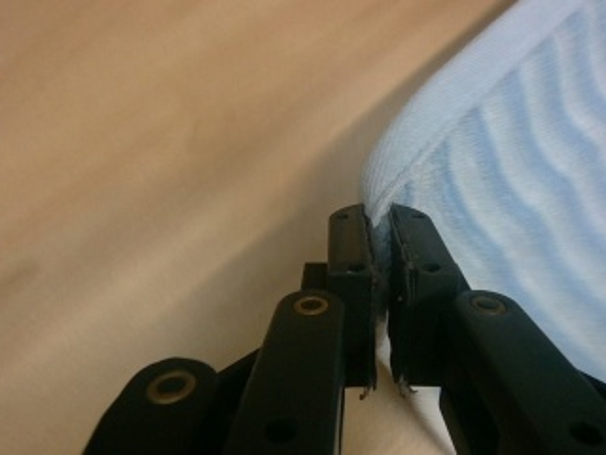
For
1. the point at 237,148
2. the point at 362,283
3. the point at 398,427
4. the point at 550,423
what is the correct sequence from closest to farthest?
the point at 550,423 → the point at 362,283 → the point at 398,427 → the point at 237,148

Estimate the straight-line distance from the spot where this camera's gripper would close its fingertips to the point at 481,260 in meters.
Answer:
0.04

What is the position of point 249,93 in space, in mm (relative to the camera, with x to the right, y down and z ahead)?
(-20, -51, 160)

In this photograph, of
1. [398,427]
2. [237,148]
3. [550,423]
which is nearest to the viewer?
[550,423]

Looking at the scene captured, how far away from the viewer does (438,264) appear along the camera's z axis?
81 millimetres

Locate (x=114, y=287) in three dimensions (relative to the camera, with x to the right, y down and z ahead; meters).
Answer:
(-0.061, 0.020, 0.140)

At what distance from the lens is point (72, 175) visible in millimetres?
151

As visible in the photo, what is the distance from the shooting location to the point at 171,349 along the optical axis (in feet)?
0.44

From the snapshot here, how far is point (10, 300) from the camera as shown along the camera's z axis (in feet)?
0.46

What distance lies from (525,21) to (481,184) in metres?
0.07

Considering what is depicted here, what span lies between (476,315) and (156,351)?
10.3cm

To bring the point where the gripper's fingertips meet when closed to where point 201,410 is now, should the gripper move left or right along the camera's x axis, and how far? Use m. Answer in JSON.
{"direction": "left", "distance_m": 0.033}

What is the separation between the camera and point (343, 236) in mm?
95

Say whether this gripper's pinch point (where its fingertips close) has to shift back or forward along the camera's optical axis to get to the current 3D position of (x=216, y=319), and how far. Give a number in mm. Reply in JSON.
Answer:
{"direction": "forward", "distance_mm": 24}

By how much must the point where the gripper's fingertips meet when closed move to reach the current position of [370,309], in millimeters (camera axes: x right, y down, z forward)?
(-6, 9, -32)

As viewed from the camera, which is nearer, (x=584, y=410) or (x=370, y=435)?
(x=584, y=410)

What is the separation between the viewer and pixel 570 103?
6.08 inches

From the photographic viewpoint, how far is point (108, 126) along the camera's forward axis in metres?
0.16

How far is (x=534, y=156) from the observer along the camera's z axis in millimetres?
145

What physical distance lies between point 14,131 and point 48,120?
0.01 metres

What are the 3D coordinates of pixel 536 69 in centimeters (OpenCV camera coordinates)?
(9.4, -6.3, 15.6)

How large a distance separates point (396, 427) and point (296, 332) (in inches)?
3.07

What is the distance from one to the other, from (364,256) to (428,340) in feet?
0.07

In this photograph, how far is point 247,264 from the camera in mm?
141

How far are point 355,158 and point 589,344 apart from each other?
0.322ft

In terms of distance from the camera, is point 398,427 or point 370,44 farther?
point 370,44
